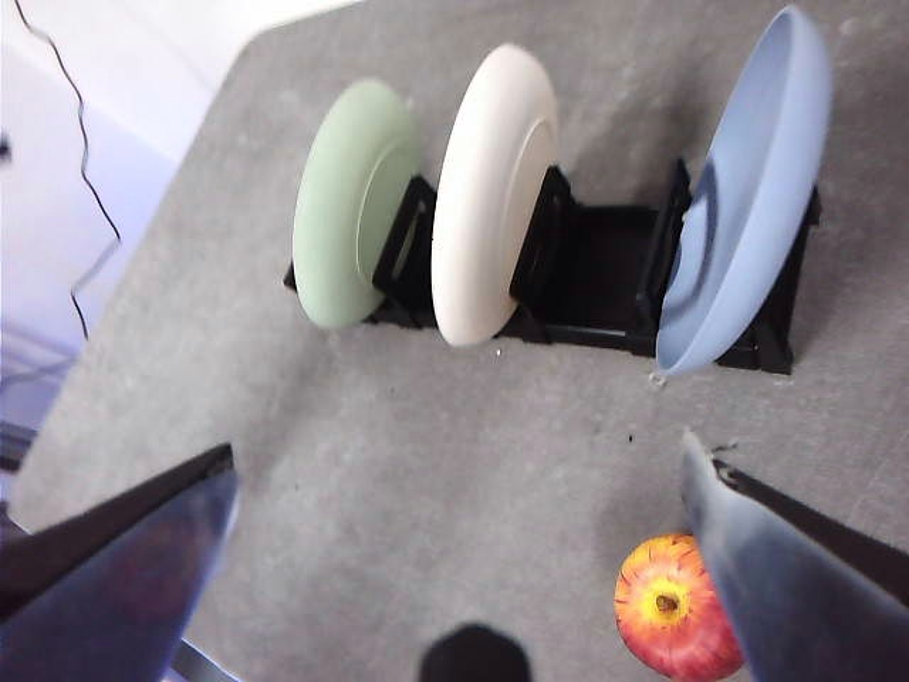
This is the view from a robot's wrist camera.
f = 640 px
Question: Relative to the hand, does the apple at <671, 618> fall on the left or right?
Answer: right

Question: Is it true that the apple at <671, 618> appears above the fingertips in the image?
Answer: nope

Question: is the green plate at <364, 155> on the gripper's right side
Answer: nope

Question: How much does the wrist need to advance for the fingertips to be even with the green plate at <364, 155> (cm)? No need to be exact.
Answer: 35

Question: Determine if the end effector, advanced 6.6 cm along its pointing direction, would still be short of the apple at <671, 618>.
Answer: yep

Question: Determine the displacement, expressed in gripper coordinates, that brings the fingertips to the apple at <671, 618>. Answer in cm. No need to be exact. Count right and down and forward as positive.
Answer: 10, 17, 13

